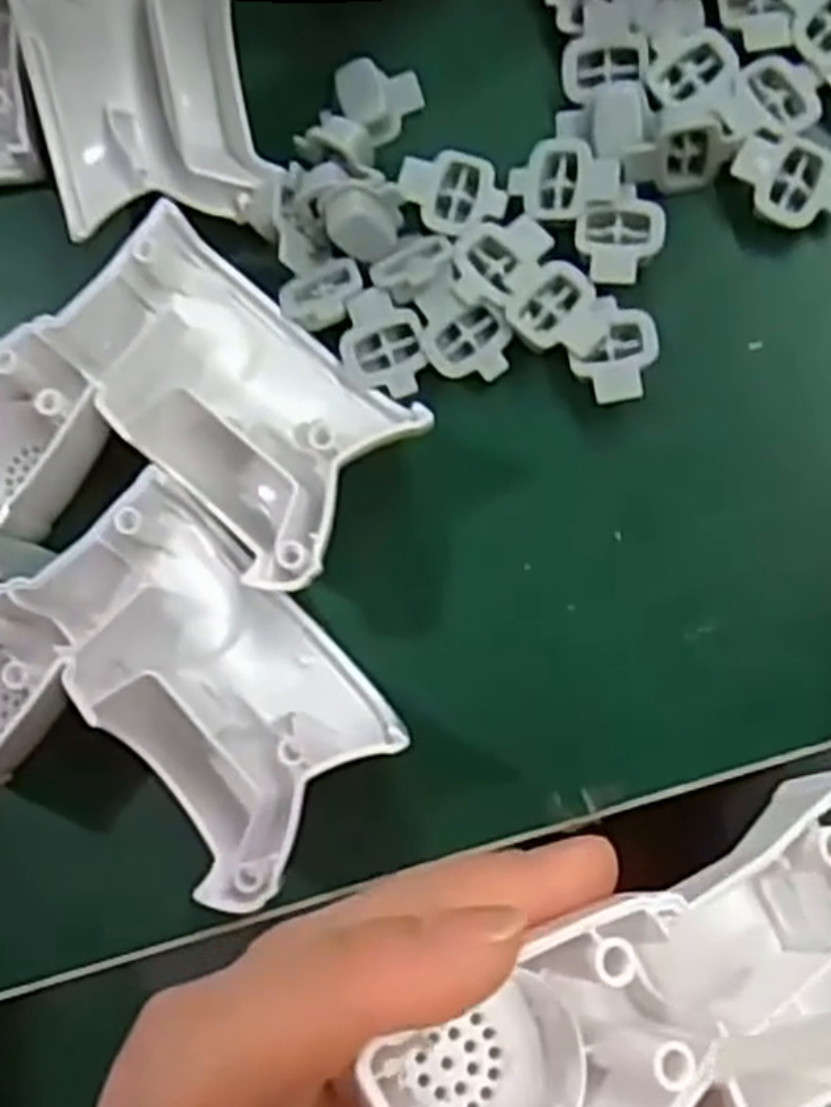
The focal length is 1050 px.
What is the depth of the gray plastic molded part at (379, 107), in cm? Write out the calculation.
Endpoints: (335, 71), (400, 130)
True span: about 2.3 cm
Apparent span = sqrt((400 - 335)^2 + (130 - 71)^2) = 88 px
Depth = focal length * true span / apparent span = 1050 * 2.3 / 88 = 27.4 cm
